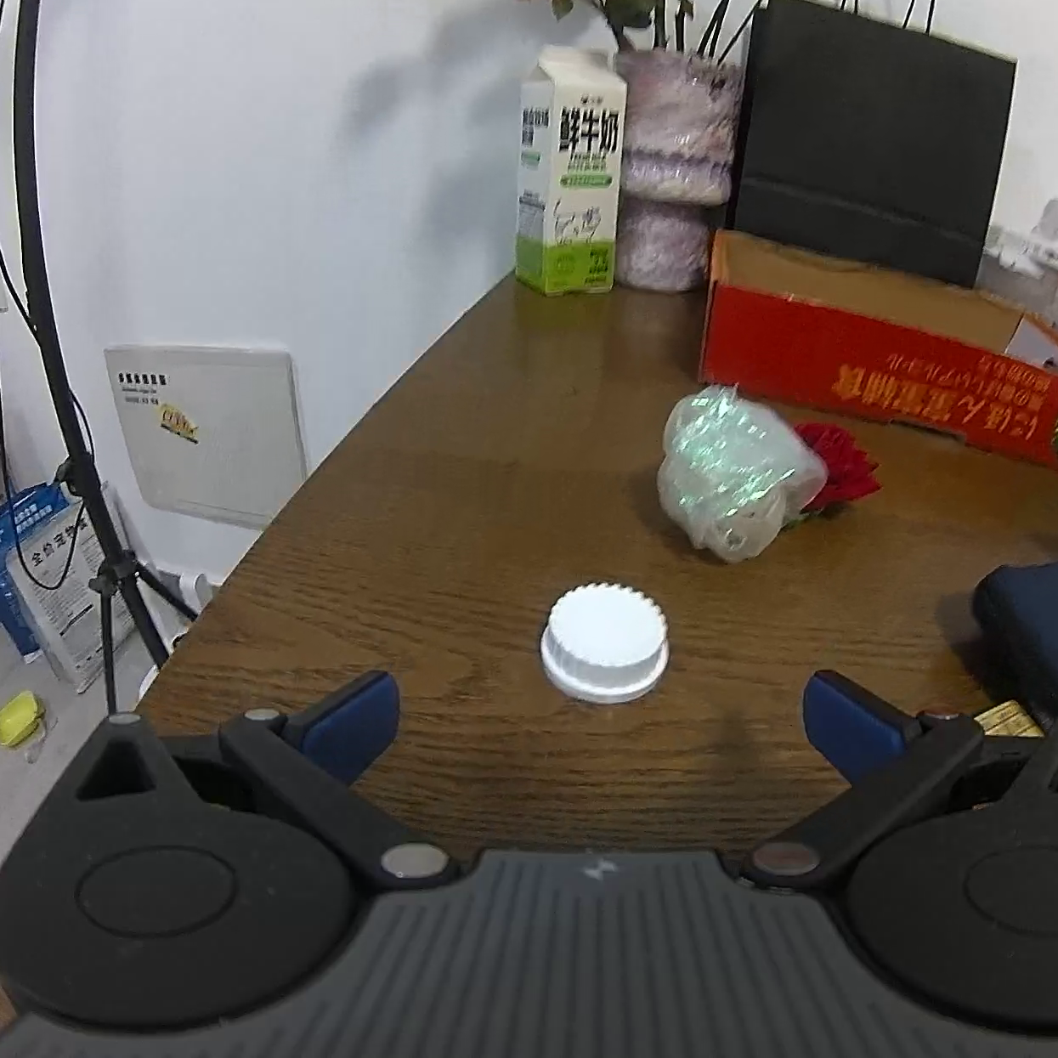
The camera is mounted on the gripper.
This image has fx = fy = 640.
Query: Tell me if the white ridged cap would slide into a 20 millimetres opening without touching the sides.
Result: No.
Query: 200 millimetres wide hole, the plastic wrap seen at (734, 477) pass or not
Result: Yes.
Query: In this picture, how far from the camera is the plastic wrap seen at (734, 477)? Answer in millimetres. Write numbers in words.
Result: Two hundred thirty-four millimetres.
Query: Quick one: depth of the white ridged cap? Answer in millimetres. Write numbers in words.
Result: One hundred ninety-one millimetres.
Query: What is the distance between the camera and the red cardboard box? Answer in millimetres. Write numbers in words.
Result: Three hundred sixty-five millimetres.
